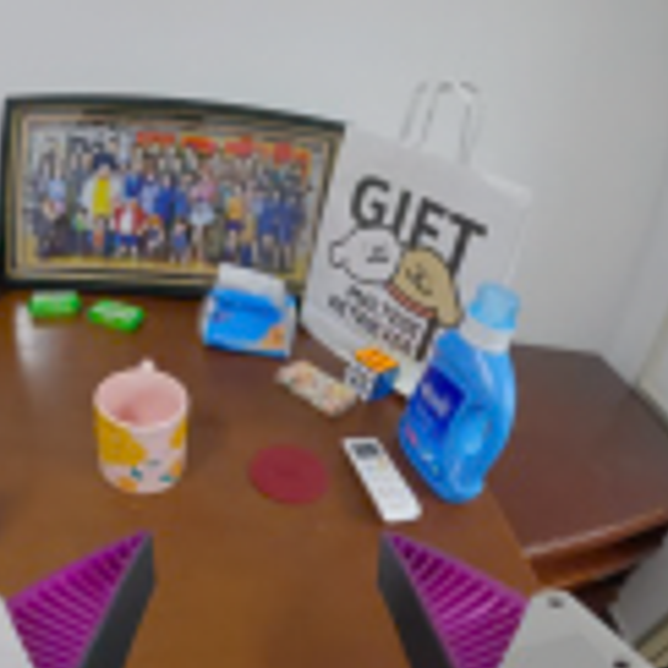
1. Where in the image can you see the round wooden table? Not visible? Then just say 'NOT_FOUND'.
NOT_FOUND
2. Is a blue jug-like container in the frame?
Yes.
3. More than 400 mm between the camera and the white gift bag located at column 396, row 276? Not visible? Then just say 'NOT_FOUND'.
Yes.
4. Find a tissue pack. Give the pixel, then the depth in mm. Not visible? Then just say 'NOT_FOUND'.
column 243, row 309, 720 mm
